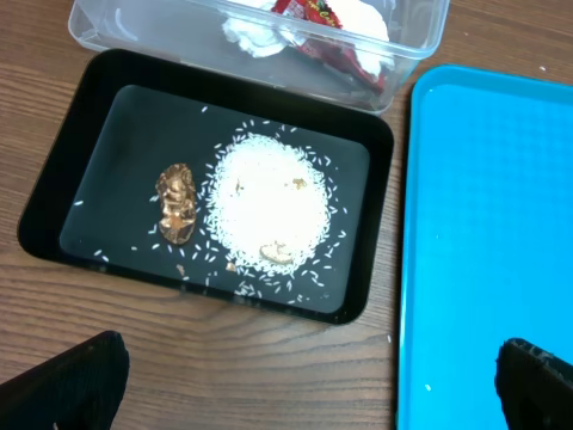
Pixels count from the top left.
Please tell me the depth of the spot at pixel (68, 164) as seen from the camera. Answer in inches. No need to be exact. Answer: Roughly 13 inches.
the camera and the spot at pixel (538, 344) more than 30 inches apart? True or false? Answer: False
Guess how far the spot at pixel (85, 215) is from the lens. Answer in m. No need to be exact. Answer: Close to 0.34 meters.
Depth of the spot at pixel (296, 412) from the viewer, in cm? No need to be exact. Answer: 32 centimeters from the camera.
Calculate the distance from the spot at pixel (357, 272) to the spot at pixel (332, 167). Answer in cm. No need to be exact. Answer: They're about 10 centimeters apart.
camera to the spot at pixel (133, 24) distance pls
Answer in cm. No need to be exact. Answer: About 38 centimeters from the camera.
